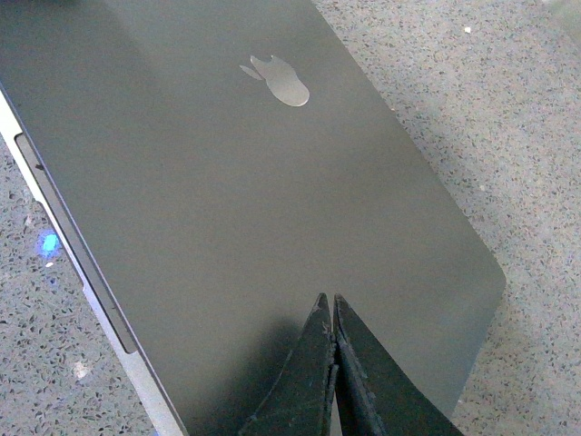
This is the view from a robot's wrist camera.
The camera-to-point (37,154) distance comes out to 9.4 cm.
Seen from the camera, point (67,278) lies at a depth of 18.7 cm.
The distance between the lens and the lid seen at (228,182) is 11.9 cm.
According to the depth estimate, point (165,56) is 13.0 cm from the camera.
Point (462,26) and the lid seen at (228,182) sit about 28.9 cm from each other.
